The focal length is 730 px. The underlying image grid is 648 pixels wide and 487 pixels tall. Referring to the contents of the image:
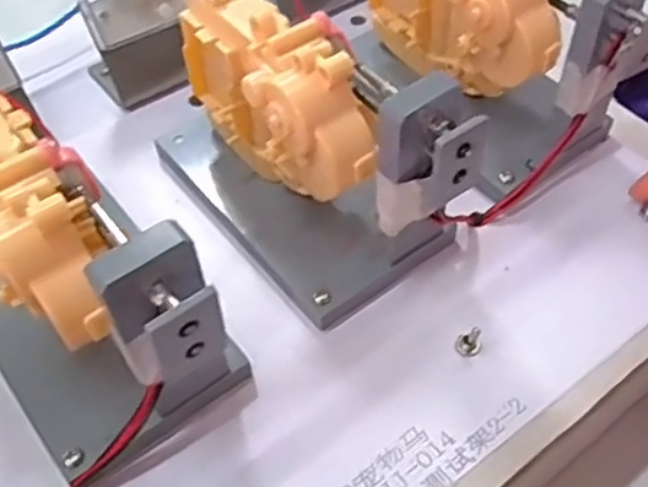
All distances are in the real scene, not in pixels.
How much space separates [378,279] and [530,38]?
10.9 centimetres

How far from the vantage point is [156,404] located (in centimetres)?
24.0

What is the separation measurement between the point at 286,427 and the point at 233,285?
0.211ft

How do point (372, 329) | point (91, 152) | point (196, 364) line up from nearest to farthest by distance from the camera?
1. point (196, 364)
2. point (372, 329)
3. point (91, 152)

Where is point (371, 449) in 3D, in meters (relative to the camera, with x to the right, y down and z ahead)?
(0.016, 0.069, 0.242)

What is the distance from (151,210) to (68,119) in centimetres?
7.4

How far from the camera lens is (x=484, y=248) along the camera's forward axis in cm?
29.4

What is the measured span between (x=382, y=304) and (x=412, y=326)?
15 mm

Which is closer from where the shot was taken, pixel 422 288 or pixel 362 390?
pixel 362 390

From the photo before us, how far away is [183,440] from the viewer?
0.244 metres

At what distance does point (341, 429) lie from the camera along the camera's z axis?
24.6 cm

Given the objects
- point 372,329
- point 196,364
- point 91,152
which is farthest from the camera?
point 91,152

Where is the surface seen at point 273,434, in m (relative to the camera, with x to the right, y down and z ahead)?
(-0.017, 0.064, 0.245)

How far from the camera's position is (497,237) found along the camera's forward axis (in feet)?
0.977

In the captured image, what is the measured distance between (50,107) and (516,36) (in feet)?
0.710

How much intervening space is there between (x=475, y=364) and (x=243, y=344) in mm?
85

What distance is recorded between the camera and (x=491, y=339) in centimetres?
26.7

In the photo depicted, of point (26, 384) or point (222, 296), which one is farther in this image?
point (222, 296)

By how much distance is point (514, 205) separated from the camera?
12.07 inches

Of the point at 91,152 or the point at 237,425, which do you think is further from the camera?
the point at 91,152

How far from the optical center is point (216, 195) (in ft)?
1.026

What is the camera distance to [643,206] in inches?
11.88

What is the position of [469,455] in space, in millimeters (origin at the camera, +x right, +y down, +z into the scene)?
(48, 70, 239)
